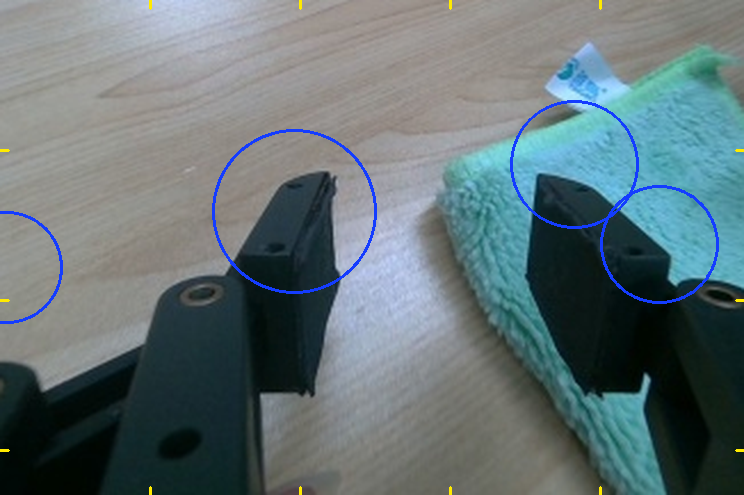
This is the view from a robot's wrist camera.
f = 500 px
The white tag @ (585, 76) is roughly 1.9 cm across.
